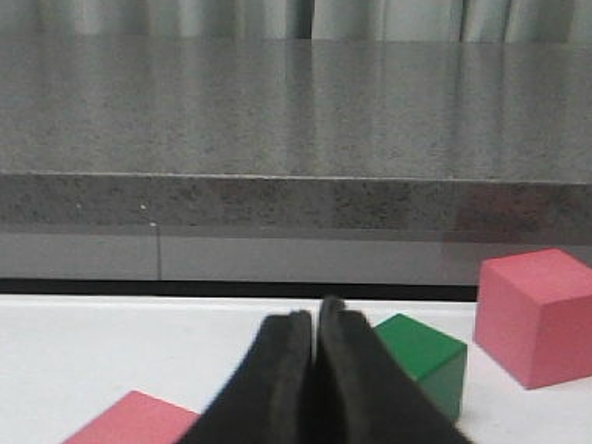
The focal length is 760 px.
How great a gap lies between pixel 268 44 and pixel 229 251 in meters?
0.59

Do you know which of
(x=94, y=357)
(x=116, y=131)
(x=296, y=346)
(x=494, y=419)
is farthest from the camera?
(x=116, y=131)

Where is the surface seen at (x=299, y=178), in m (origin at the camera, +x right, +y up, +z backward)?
(0.003, 0.031, -0.533)

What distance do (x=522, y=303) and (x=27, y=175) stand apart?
34.1cm

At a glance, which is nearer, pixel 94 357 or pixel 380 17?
pixel 94 357

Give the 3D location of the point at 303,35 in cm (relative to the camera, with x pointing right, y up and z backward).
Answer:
(1.1, 28.6, -115.6)

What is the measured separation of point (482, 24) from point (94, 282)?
0.77m

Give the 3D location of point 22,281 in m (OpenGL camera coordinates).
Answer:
(-0.206, -0.044, -0.586)

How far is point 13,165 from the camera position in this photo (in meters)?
0.55

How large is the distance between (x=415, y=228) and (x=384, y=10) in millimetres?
675

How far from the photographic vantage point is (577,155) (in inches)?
23.29

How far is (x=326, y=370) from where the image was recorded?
109 mm

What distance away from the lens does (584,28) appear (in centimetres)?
116.6

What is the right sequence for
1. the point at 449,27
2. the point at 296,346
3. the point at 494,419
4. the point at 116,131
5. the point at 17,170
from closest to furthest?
1. the point at 296,346
2. the point at 494,419
3. the point at 17,170
4. the point at 116,131
5. the point at 449,27

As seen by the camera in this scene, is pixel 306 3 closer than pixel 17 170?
No

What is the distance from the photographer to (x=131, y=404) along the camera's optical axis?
35.8cm

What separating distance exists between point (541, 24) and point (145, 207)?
0.82 m

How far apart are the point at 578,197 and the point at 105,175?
33.1 cm

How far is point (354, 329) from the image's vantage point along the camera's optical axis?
115 millimetres

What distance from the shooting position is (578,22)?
116.7 cm

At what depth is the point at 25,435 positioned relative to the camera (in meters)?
0.43

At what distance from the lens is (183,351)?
0.51 m

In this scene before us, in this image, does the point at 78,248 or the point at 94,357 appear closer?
the point at 94,357
